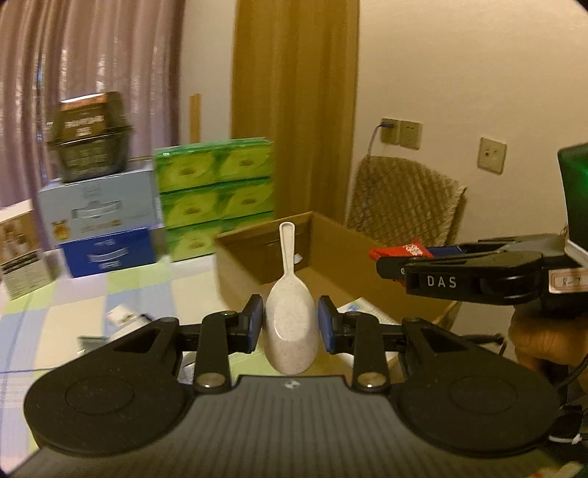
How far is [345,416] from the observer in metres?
0.048

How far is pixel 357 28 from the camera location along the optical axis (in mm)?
821

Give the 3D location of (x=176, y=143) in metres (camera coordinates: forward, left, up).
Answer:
(1.386, 0.648, 0.511)

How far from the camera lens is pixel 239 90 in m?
0.717

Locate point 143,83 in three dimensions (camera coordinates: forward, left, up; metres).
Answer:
(1.150, 0.794, 0.812)

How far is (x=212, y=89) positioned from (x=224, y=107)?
156 mm

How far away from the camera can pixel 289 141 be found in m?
0.877

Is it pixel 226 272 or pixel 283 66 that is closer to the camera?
pixel 226 272

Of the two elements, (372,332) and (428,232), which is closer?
(372,332)

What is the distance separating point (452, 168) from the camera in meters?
0.715

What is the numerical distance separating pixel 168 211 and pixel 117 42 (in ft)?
4.145

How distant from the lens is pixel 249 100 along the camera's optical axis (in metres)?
0.747

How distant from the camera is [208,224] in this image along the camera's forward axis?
0.596 metres

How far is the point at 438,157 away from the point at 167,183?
2.514 feet

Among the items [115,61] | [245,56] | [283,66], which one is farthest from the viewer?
[115,61]

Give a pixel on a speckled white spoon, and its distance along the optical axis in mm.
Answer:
(290, 316), 135 mm

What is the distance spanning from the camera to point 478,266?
0.373 ft

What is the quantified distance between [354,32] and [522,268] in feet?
3.558
